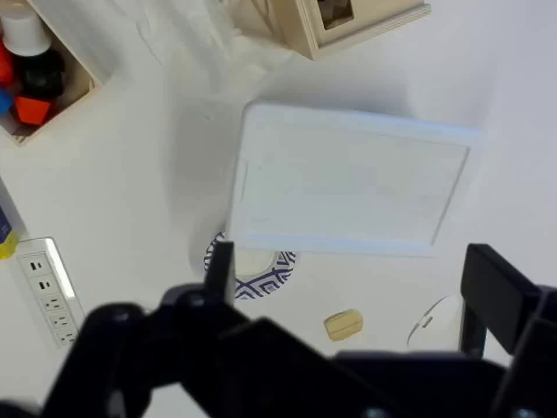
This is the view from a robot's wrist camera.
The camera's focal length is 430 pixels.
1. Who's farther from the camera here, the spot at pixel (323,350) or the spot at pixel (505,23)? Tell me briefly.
The spot at pixel (323,350), it's more distant.
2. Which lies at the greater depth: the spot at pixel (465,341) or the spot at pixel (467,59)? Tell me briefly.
The spot at pixel (465,341), I'd say.
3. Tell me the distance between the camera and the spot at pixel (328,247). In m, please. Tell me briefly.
0.608 m, roughly.
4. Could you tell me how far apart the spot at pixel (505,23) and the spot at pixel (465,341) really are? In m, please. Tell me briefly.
roughly 0.632 m
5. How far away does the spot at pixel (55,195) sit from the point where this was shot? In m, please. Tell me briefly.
Maybe 0.606 m.
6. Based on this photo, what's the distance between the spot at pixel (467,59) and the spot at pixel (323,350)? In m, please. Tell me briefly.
It's about 0.596 m.
